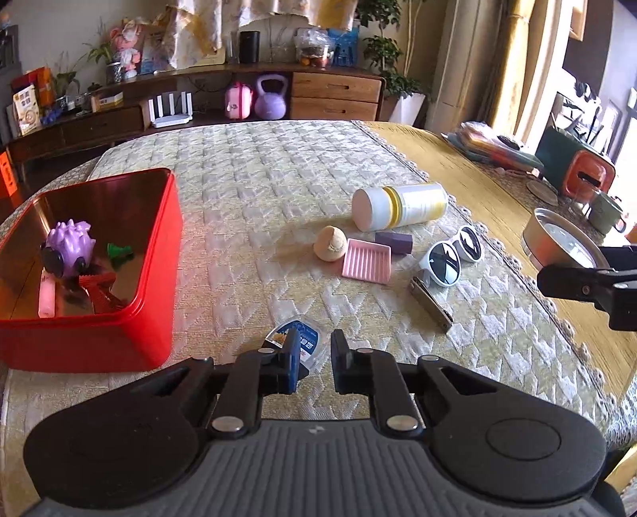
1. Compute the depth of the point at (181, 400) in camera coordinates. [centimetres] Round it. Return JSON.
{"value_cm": 7}
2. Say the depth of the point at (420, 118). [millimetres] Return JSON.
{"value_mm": 1745}
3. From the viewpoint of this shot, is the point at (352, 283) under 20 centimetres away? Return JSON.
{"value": false}
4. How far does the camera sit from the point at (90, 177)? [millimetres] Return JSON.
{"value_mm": 356}
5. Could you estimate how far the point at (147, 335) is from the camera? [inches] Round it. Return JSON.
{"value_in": 6}
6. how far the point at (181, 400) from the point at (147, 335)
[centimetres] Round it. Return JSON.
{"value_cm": 11}
